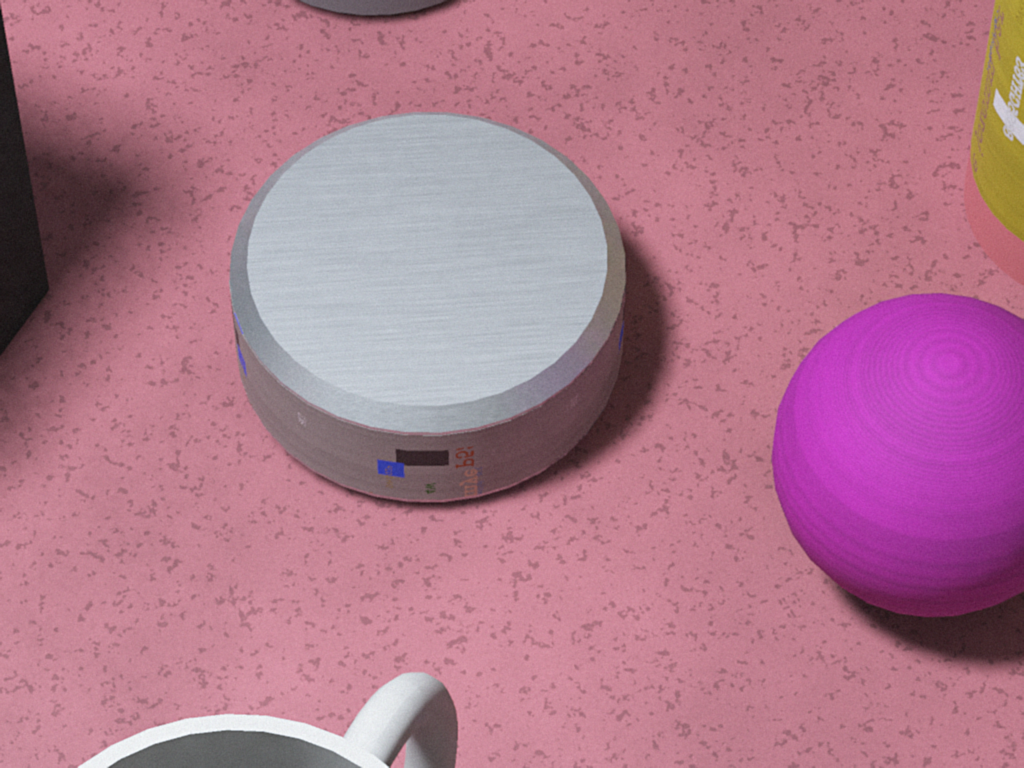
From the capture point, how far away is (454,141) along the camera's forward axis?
0.811 m

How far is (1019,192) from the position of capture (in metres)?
0.810

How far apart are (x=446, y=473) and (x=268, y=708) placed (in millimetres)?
62

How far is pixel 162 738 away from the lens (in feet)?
2.116

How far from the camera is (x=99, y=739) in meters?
0.767

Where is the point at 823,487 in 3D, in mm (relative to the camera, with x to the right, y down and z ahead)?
(62, 21, 746)

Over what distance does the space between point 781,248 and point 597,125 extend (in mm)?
54

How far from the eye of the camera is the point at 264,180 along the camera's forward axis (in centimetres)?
84.9

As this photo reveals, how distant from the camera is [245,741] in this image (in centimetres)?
64.9

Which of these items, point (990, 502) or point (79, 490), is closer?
point (990, 502)

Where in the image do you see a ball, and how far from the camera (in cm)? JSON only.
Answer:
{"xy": [910, 454], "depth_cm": 73.5}

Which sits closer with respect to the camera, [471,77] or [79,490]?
[79,490]

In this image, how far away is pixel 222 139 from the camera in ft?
2.806

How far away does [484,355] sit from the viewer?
30.67 inches

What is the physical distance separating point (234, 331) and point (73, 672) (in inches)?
3.31

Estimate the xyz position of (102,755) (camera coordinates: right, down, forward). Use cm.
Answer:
(-7.1, 6.4, 64.3)

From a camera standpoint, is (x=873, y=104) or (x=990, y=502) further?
(x=873, y=104)

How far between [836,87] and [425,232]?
0.121 meters
